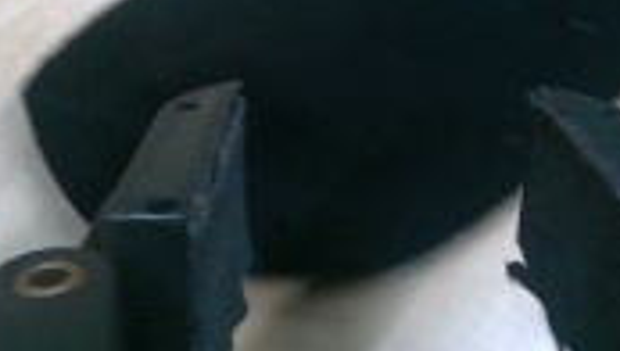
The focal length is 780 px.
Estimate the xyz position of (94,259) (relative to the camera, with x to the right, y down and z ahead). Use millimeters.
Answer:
(-20, 8, 74)

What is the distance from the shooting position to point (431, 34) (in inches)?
6.23

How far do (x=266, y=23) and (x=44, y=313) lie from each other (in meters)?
0.097

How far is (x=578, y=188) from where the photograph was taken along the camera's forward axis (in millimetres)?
86

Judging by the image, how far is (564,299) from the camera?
90 millimetres

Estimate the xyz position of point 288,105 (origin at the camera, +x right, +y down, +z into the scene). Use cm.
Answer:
(-0.4, -1.3, 14.6)

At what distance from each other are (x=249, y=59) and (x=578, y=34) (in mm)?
72

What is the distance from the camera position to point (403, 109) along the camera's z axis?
0.495 ft

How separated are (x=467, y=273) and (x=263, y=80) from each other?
0.052 m

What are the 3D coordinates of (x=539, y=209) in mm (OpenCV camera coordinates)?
(29, 4, 97)

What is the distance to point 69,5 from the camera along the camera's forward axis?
14.8 cm

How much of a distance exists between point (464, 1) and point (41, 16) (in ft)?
0.281

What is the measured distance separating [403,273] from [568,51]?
0.063m

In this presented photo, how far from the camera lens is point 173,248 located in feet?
0.243

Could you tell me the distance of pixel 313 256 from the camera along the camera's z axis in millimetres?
138

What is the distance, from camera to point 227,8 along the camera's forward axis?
15.2 centimetres

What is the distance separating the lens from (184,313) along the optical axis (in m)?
0.076

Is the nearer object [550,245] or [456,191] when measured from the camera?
[550,245]

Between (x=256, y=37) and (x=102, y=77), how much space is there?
0.031m
